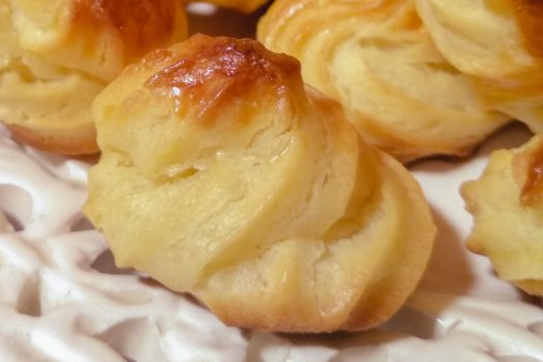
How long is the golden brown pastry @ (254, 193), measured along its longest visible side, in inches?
Approximately 2.0 inches.
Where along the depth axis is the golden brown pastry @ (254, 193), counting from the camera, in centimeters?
About 20.8 centimeters.
